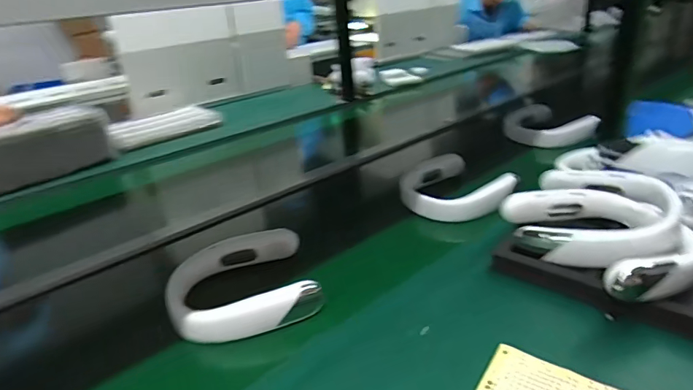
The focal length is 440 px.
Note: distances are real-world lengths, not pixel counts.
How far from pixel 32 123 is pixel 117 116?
341 mm

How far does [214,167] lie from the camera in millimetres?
1815

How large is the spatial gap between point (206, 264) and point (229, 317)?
0.145m

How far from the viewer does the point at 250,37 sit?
1666mm

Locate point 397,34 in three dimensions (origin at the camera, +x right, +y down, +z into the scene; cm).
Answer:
(24.3, -76.8, 213.4)

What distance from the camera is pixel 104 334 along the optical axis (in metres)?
1.661

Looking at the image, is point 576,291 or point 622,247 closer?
point 576,291

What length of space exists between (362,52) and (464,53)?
0.491m

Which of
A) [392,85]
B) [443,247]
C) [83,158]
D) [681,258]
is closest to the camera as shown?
[681,258]

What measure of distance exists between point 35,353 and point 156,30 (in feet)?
3.993

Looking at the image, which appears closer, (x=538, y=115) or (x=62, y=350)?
(x=538, y=115)

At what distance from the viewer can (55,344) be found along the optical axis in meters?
1.603

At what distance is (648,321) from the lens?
1.764ft

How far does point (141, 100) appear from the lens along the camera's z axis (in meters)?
1.548

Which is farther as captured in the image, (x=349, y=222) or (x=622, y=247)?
(x=349, y=222)

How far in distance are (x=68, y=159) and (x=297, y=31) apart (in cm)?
138.7

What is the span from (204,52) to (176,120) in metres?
0.366

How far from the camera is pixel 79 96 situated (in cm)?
151.3

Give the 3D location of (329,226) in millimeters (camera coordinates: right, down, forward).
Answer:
(-75, 136, 1955)

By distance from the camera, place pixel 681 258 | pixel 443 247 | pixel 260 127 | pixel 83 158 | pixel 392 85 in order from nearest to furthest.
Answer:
pixel 681 258, pixel 443 247, pixel 83 158, pixel 260 127, pixel 392 85

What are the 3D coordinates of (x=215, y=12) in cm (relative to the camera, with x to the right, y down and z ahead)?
(-47.6, -66.1, 161.6)

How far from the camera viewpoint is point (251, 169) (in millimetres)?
1862

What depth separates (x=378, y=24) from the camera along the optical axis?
215.3 cm
